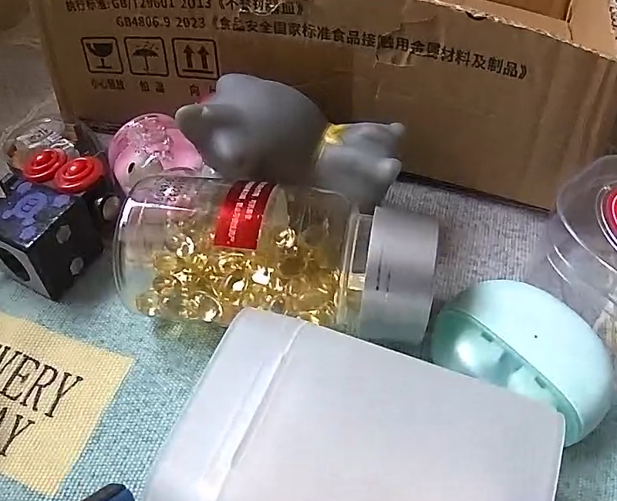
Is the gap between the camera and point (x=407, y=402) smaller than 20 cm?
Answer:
yes
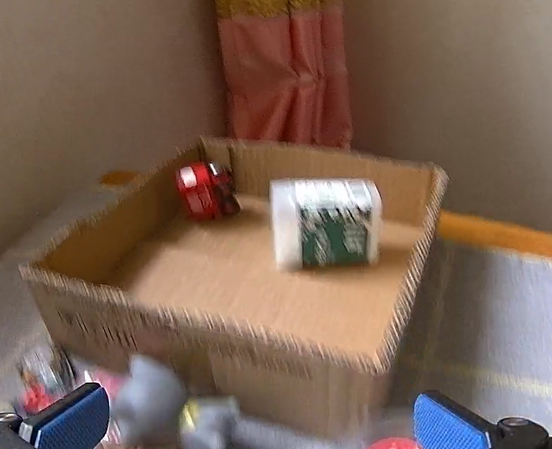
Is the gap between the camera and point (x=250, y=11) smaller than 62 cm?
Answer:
no
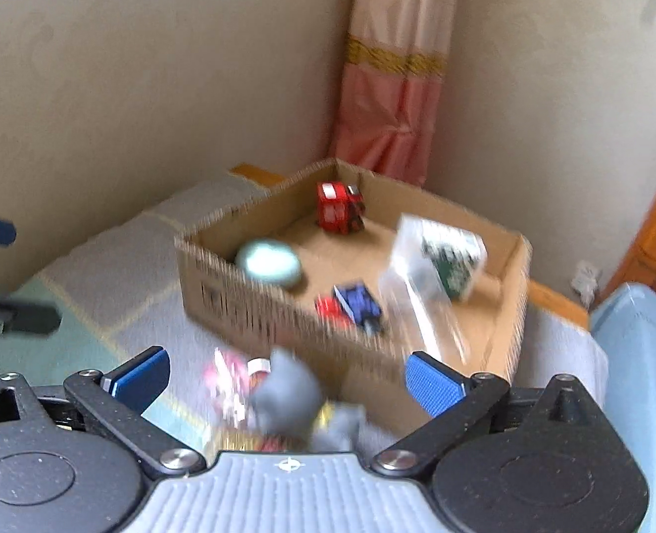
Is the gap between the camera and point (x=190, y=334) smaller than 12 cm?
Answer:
no
